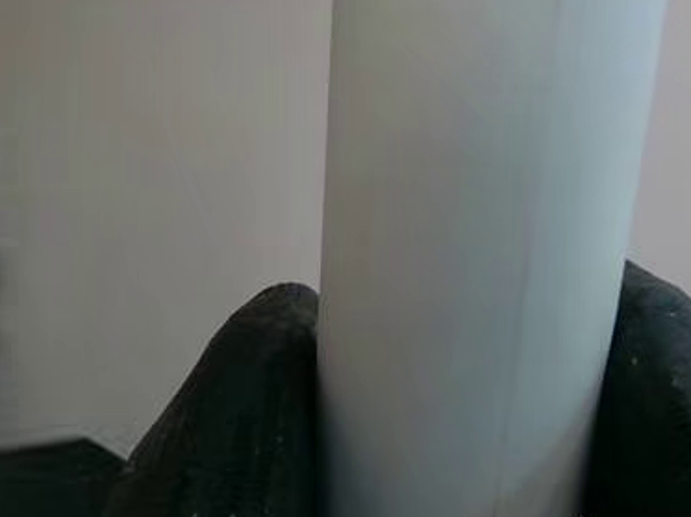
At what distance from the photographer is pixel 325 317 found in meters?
0.076

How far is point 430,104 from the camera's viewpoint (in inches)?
2.39

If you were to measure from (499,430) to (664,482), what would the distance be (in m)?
0.014

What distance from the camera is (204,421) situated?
0.067m

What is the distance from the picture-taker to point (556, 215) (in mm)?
63

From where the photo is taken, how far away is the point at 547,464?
0.071 metres

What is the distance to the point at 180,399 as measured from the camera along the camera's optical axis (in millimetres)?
72

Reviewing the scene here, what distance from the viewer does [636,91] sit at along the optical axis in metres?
0.065

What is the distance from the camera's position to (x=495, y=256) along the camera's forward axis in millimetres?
63

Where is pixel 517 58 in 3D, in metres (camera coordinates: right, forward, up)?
(0.014, 0.059, 0.016)

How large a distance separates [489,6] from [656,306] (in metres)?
0.035

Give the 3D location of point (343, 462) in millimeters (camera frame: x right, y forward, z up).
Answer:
(0, 74, -20)

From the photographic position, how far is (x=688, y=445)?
0.061 metres

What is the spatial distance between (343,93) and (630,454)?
42mm

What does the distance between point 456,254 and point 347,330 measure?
14 mm

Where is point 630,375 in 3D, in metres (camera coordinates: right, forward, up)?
(0.026, 0.069, -0.011)

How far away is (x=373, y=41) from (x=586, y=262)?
27mm
